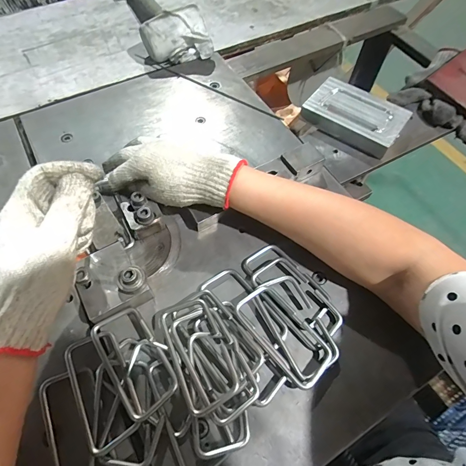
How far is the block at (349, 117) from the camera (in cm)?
48.8
